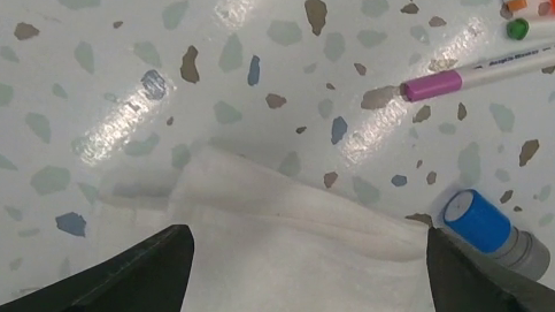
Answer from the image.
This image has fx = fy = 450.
How big is the gap between the gripper tips and the white cloth located at (x=306, y=276)? Use inches. Leave out the unit.
=> 3.9
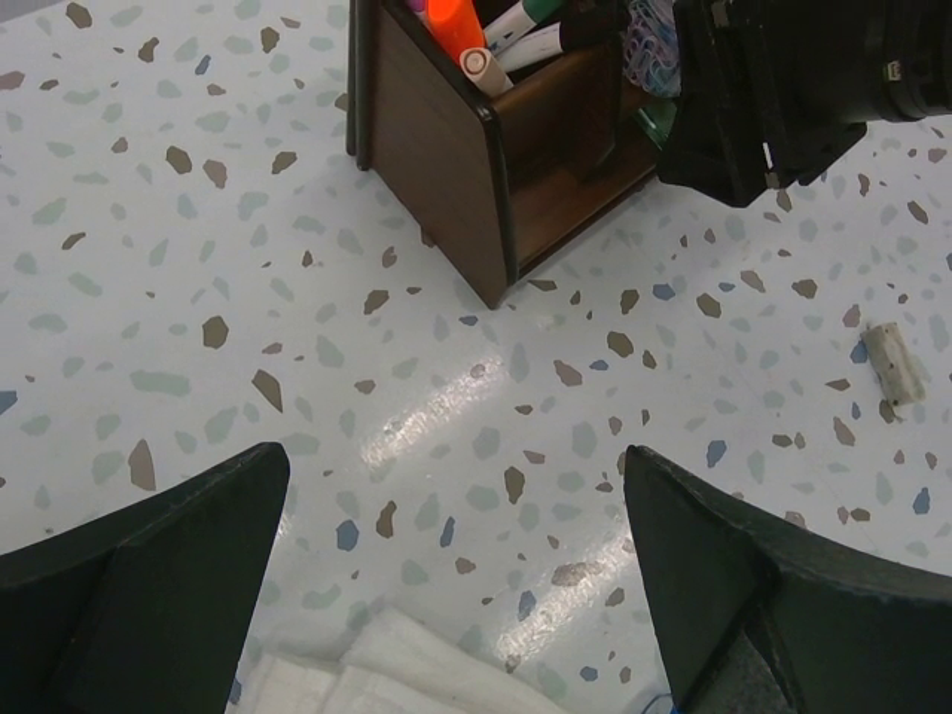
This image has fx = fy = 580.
How big is the gap between the gripper tips and the dark brown wooden desk organizer located at (x=503, y=177)? Use inches. Leave out the unit.
=> 6.0
